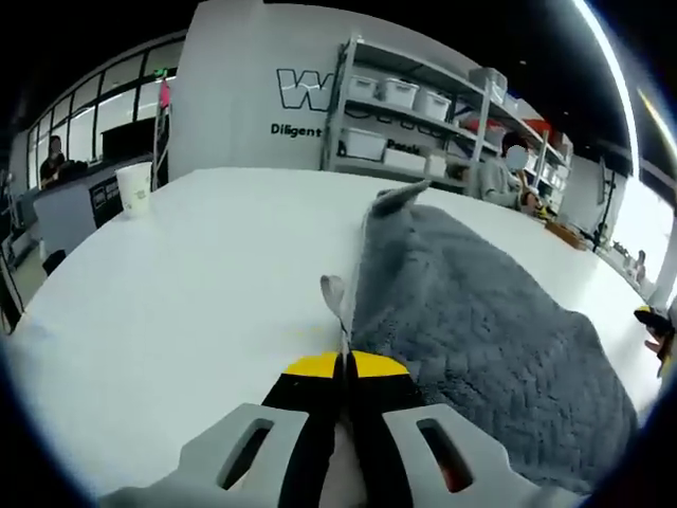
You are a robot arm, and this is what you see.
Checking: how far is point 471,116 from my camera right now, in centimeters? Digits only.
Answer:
221.4
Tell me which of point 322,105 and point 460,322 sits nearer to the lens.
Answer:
point 460,322
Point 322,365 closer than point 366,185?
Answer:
Yes
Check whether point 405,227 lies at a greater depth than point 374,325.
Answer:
Yes
